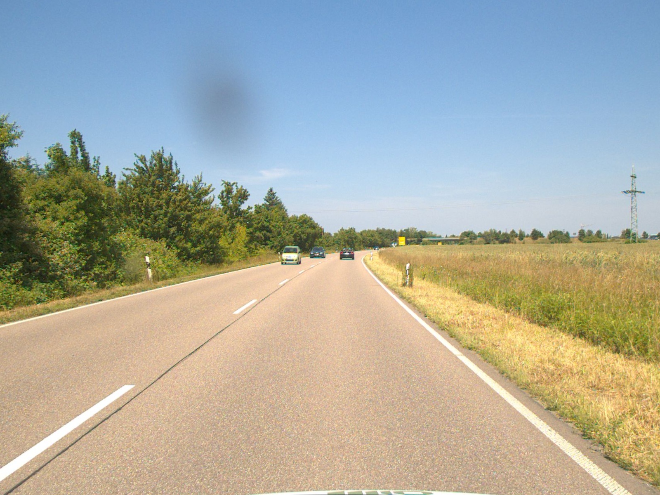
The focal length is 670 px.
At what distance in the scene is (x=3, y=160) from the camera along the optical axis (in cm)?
2033

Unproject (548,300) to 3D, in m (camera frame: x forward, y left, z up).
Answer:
(13.32, -4.41, -1.01)

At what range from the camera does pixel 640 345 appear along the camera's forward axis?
366 inches

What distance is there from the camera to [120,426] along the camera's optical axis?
19.0 ft

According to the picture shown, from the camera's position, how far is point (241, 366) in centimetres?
859

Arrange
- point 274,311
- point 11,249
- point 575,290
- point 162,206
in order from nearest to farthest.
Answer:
point 575,290 → point 274,311 → point 11,249 → point 162,206

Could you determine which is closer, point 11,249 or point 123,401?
point 123,401

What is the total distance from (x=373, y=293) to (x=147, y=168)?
84.4 ft

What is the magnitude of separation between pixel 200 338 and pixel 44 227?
45.2 feet

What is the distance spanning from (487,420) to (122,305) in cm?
1347

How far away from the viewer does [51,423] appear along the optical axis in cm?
574

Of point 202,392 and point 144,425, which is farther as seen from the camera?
point 202,392

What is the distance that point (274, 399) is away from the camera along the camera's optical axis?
6742 mm

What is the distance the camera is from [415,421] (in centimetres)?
594

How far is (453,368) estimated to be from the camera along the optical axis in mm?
8575

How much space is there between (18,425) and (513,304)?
12.6 m

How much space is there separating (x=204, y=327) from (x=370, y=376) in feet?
18.1

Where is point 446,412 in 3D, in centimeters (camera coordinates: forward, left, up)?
(621, -110, -147)

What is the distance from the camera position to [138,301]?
1852 cm

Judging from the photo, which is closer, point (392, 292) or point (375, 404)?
point (375, 404)

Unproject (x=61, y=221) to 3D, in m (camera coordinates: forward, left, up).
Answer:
(24.44, 9.75, 0.91)

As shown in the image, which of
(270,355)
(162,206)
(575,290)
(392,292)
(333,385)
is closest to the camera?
(333,385)

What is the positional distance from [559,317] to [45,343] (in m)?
9.17
